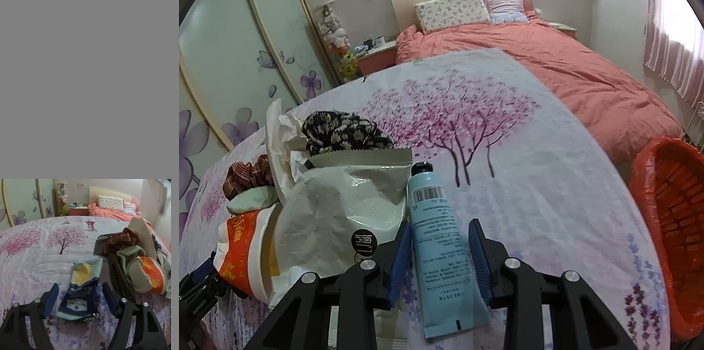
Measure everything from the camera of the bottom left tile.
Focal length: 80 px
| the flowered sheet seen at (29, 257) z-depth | 17.2 centimeters |
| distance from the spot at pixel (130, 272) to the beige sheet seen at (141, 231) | 12.9 centimeters |
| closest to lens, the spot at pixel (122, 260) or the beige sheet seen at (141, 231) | The spot at pixel (122, 260) |
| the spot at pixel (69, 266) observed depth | 16.4 centimeters |
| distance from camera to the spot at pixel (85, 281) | 10.9 centimeters |
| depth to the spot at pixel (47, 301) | 7.0 centimeters |
